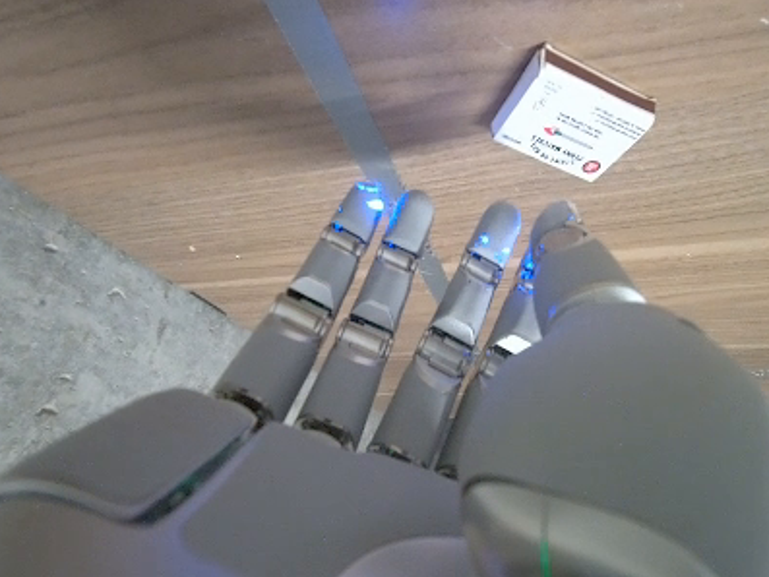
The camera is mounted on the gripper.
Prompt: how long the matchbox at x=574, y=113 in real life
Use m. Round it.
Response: 0.06 m

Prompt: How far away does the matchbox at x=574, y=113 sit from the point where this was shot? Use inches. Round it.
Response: 7 in

